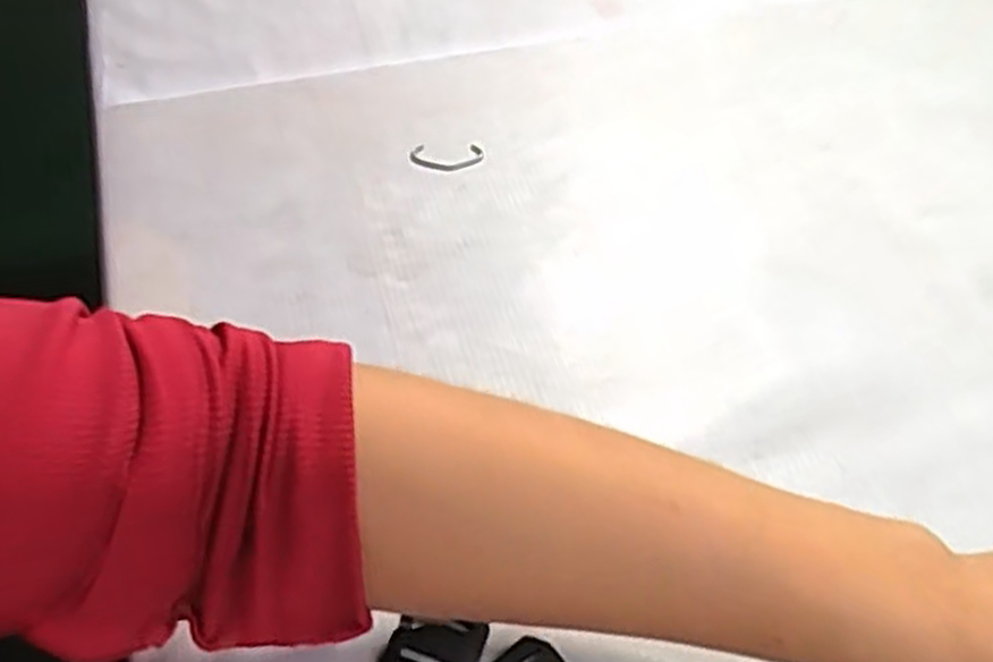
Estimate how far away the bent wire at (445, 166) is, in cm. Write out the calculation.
Endpoints: (409, 159), (485, 157)
Actual span ≈ 4.1 cm
Span in the image = √((485 - 409)² + (159 - 157)²) = 76 px
Focal length ≈ 890 px
Distance from the camera = focal length · actual span / span in the image = 890 · 4.1 / 76 = 48.0 cm
